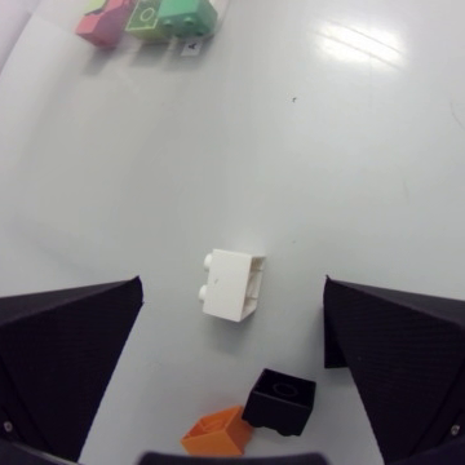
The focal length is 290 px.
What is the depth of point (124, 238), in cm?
19.0
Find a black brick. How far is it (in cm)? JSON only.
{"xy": [280, 397], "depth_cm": 11.8}
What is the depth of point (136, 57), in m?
0.214
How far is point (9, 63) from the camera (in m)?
0.316
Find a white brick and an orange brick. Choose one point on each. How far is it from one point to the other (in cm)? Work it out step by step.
White brick: at (230, 284), depth ≈ 13.1 cm
Orange brick: at (217, 433), depth ≈ 12.0 cm
Difference across the image ≈ 8.2 cm
Depth difference = 13.1 − 12.0 = 1.1 cm
Straight-line distance = √(difference across the image² + depth difference²) = √(8.2² + 1.1²) = 8.3 cm
